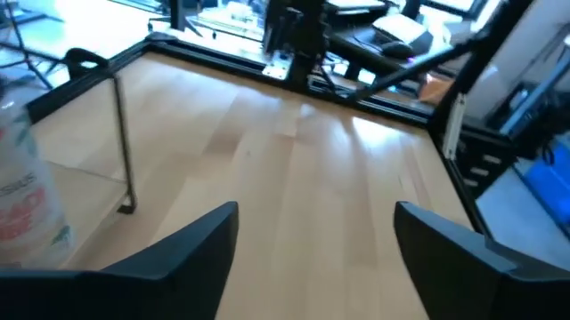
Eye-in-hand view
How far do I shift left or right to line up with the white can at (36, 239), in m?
0.198 meters left
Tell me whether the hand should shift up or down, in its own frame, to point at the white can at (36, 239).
down
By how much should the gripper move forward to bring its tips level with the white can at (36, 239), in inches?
around 3.3 inches
